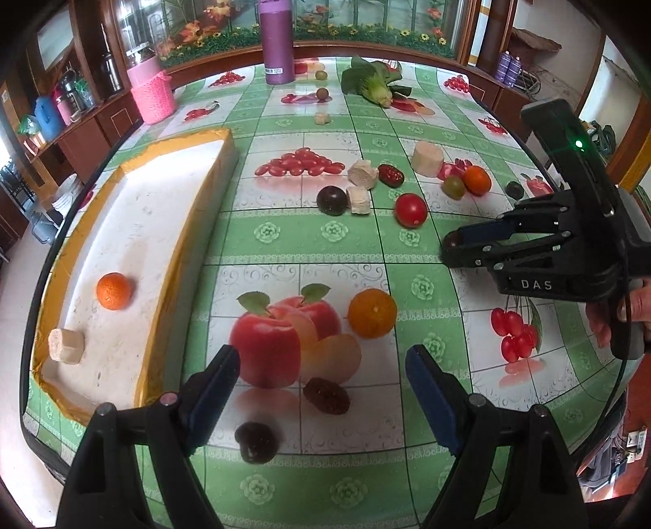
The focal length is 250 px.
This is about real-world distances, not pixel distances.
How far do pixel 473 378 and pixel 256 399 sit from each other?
0.158 metres

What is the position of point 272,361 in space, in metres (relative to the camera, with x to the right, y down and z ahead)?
(-0.033, 0.055, 0.160)

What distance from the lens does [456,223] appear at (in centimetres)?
22.0

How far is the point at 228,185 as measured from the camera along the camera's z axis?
238mm

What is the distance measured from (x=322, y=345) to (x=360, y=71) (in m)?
0.423

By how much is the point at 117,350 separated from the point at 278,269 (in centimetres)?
16.0

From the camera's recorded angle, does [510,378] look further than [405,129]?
No

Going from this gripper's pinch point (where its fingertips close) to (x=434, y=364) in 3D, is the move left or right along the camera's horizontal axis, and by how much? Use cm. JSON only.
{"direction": "right", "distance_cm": 4.6}

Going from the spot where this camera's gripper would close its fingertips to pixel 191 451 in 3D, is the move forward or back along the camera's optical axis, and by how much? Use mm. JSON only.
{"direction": "back", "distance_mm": 73}

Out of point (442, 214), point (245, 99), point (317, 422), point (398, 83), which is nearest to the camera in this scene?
point (317, 422)

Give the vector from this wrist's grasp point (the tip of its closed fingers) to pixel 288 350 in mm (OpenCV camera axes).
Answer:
(-22, 13, 33)

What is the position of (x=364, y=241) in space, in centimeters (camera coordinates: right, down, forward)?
(3.6, -3.2, 20.6)

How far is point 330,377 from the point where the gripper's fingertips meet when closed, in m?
0.040

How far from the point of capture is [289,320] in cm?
17.3

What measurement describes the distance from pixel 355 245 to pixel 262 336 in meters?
0.103

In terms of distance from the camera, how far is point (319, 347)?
16.5cm

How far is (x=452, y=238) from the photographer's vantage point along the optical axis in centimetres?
19.3

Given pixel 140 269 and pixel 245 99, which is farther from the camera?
pixel 245 99

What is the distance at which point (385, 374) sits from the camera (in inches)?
6.18

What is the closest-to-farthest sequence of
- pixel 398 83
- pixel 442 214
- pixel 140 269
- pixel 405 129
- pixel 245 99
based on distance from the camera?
pixel 140 269 → pixel 442 214 → pixel 405 129 → pixel 245 99 → pixel 398 83

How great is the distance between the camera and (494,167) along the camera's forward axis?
275mm

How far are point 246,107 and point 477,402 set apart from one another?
0.469 meters

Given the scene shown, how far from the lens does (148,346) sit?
0.364ft

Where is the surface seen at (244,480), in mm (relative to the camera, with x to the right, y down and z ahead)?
(-51, 132, 120)

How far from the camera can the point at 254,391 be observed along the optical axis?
151 millimetres

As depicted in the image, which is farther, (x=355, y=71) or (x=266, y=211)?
(x=355, y=71)

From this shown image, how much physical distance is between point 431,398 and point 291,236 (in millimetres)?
166
